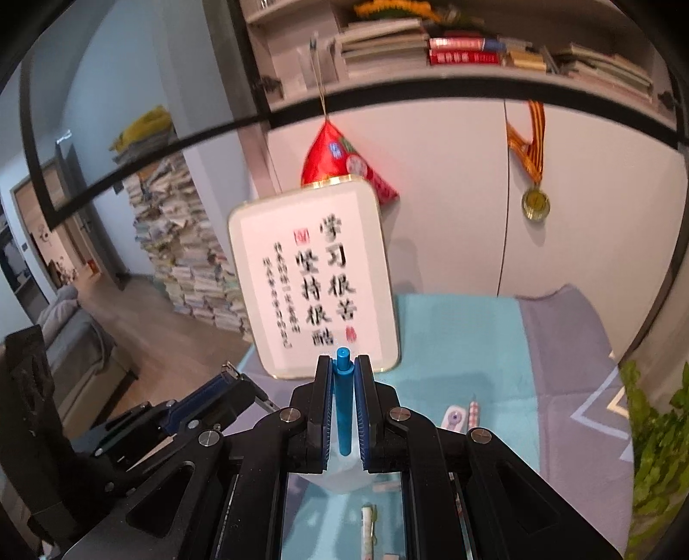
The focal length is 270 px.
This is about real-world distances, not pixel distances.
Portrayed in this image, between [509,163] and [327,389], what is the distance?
506 millimetres

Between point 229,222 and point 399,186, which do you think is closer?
point 229,222

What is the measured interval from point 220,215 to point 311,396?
0.703m

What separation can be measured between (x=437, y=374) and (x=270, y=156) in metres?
0.574

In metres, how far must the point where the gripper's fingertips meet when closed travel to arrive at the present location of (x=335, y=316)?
0.192

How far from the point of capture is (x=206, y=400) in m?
0.127

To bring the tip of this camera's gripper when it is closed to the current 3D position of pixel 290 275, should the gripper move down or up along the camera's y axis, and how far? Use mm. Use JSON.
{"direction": "up", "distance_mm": 59}

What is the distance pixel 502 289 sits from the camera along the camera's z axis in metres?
0.552

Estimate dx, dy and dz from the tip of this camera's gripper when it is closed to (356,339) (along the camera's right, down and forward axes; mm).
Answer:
(16, 20, 195)

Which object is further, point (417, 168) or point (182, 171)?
point (182, 171)

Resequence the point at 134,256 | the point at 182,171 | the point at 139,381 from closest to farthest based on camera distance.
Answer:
the point at 182,171 → the point at 139,381 → the point at 134,256

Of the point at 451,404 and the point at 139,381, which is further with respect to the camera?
the point at 139,381

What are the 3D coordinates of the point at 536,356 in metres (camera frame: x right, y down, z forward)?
(0.262, 0.084, 0.280)

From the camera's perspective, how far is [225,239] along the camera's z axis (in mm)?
715

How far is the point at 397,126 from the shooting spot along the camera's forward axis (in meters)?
0.417

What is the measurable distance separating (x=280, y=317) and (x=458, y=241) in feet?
1.341

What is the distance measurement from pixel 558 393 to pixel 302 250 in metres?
0.367

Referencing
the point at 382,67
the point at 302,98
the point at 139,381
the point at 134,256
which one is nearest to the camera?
the point at 382,67

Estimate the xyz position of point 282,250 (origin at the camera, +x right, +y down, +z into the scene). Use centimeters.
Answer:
(-7.1, -5.2, 31.0)

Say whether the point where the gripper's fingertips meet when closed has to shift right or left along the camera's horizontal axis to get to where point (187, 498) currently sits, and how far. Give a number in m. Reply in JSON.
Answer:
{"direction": "left", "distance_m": 0.038}

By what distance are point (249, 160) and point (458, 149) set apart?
44.3cm

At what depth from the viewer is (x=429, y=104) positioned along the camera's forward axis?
0.368m

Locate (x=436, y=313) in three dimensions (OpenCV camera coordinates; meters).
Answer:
(0.145, 0.030, 0.391)

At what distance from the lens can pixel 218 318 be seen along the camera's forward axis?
127.5 centimetres

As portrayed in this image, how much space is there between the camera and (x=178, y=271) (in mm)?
1186

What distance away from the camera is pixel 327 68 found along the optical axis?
1.373 feet

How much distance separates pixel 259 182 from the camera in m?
0.567
